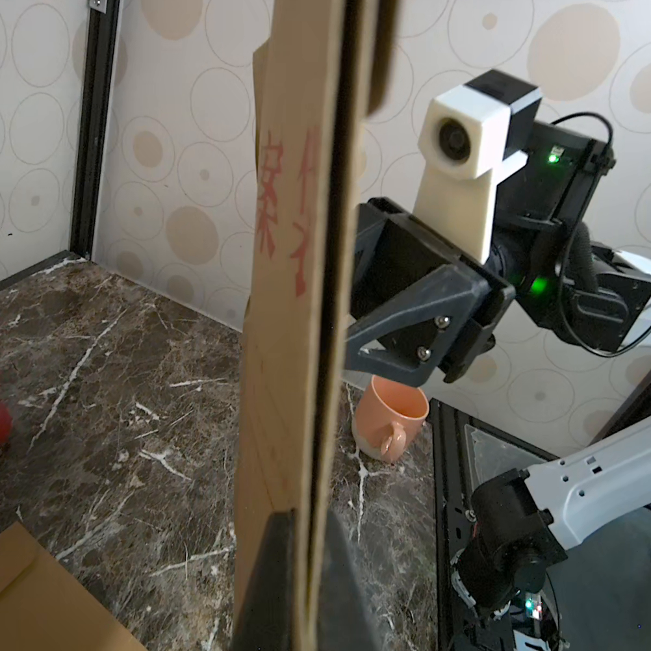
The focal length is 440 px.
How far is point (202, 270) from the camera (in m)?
0.834
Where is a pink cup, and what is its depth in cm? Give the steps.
Pixel: (391, 411)
Edges: (356, 408), (419, 432)
Size in pixels = sqrt((419 - 356)**2 + (432 - 408)**2) = 67 px
Real size ~ 9.0 cm
Distance = focal length * real size / size in pixels = 440 * 9.0 / 67 = 59.1 cm
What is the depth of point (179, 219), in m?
0.806
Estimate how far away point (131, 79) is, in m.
0.733
